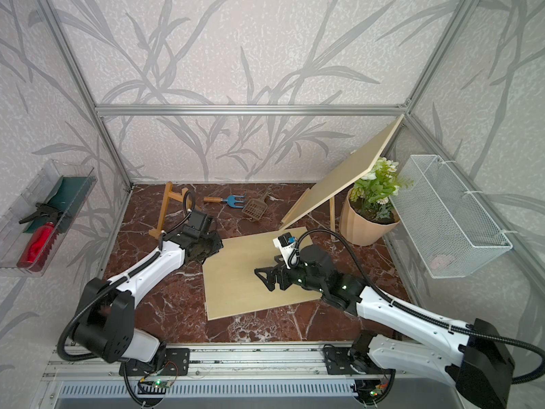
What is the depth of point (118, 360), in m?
0.45
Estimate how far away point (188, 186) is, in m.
1.22
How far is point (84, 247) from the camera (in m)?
0.93
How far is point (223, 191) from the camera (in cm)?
120.3
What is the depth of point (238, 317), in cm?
83.6
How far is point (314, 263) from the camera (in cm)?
58.2
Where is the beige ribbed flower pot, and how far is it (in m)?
(362, 222), 0.869 m
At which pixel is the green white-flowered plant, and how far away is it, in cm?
(376, 190), 84.0 cm
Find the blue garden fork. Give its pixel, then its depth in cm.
(231, 200), 116.0 cm
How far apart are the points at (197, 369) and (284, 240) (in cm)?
46.5
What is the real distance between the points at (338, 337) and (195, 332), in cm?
45.9
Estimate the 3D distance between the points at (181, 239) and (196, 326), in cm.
36.5
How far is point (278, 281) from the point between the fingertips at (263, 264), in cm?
9.6
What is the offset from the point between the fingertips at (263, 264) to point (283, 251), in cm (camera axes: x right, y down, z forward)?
4.7, -5.4, -8.0
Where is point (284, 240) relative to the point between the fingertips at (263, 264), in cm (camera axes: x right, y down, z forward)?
4.5, -8.6, -9.6
